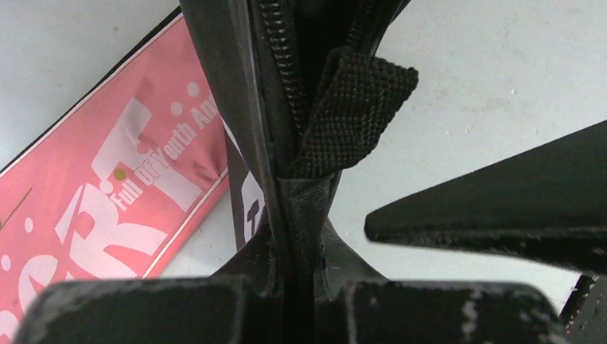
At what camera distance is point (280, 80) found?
74 mm

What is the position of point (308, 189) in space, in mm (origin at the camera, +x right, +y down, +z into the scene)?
(1, 4, 79)

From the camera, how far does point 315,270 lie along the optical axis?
0.269 ft

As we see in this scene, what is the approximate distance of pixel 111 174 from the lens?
0.322 metres

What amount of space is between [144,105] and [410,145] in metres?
0.234

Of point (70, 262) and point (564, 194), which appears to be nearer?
point (564, 194)

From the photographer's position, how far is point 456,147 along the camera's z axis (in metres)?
0.265

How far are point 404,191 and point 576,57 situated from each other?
0.152 m

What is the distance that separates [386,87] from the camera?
0.224 feet

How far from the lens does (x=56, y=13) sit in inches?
13.94

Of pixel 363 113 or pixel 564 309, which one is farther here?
pixel 564 309

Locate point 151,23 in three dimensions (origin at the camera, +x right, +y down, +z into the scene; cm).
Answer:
(-14.4, -14.1, 32.5)

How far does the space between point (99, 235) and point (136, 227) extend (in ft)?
0.129

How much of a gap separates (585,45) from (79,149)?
0.431m

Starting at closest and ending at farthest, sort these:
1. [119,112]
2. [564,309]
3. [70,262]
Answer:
[564,309], [119,112], [70,262]

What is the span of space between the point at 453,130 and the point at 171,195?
0.254m

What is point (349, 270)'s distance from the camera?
0.263ft

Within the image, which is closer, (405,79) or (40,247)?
(405,79)

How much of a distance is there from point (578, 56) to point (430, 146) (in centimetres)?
11.7

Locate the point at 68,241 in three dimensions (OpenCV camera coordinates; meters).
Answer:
(-0.237, 0.070, 0.345)

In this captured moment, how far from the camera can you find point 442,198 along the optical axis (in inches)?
3.63

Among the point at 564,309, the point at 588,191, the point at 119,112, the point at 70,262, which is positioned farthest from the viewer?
the point at 70,262

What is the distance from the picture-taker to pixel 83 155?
0.330 meters
